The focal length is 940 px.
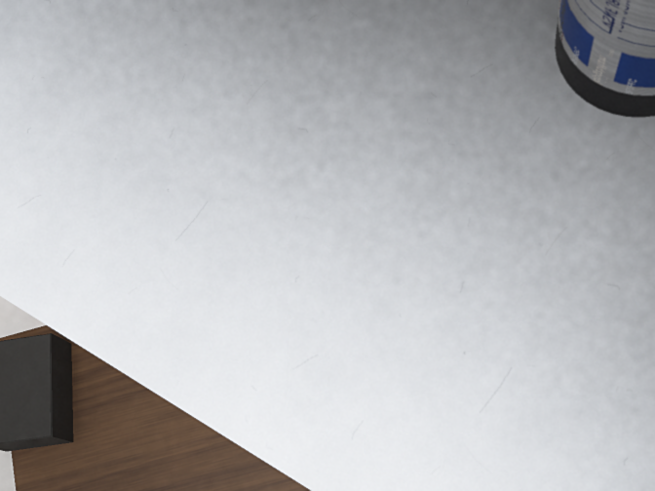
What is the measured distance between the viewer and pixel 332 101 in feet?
0.999

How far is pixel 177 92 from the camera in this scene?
314 millimetres

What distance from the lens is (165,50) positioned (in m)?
0.320

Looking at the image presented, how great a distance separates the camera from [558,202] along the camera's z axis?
28.2 cm

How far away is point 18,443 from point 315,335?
0.389 meters

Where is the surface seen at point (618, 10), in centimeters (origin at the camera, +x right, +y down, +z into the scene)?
(7.4, -6.0, 23.8)

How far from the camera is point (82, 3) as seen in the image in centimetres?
33.1

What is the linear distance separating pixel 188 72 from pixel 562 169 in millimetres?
127

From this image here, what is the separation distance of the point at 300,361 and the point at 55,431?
368 millimetres

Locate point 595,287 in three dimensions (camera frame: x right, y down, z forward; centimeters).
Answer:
(7.8, 1.2, 27.3)

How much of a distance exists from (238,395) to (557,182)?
115 mm

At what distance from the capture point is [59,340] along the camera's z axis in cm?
62.7

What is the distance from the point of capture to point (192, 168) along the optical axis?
30.5 cm

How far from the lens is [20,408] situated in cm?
60.1

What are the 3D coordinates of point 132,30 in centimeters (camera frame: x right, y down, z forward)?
(-6.7, -7.4, 32.5)

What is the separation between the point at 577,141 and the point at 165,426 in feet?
1.334

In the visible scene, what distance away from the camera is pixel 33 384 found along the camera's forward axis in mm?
605

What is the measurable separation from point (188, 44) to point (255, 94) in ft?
0.103
